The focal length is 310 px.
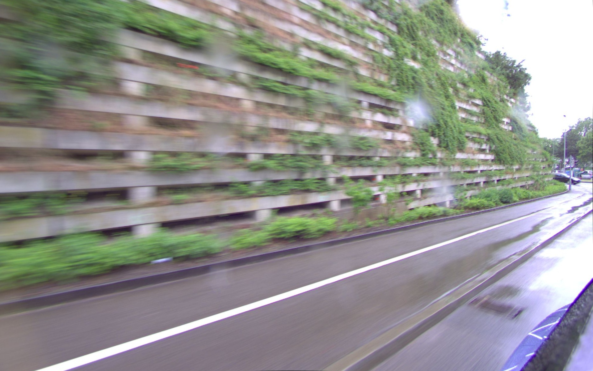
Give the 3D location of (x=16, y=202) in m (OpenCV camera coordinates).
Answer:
(-3.83, 0.27, 4.25)

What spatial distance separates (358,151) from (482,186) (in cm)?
1000

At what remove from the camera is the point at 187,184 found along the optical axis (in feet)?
19.0

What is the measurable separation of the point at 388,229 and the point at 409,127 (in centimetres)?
567

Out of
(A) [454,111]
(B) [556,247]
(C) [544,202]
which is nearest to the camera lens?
(B) [556,247]

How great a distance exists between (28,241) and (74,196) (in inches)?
34.5

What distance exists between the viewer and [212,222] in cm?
605

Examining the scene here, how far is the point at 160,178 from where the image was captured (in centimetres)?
532

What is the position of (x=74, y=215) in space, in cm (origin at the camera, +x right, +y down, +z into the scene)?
(-311, 45, 438)

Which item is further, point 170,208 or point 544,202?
point 544,202

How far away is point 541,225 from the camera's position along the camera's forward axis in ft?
29.7

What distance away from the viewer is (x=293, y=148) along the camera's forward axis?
7526 mm

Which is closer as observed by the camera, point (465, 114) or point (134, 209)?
point (134, 209)

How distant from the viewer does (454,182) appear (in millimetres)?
13469

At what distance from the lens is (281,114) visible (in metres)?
7.34

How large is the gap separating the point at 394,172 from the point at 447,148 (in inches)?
180

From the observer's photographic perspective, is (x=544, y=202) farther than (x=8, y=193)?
Yes

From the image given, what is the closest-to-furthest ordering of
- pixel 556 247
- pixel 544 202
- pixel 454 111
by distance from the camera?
pixel 556 247, pixel 454 111, pixel 544 202

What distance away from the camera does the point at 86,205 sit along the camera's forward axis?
469cm

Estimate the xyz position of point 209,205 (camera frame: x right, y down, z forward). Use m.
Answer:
(-1.55, 0.42, 5.73)

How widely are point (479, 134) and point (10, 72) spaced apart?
1940 cm

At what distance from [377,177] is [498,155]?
1288 cm

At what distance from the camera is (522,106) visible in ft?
91.2
